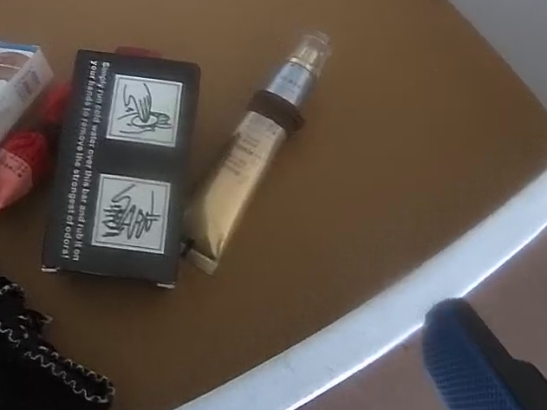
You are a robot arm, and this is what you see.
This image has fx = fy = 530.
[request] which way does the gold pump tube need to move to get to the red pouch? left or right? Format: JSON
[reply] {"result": "left"}
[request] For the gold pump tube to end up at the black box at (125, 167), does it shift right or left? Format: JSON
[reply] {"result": "left"}
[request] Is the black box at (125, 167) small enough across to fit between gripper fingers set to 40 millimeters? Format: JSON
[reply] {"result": false}
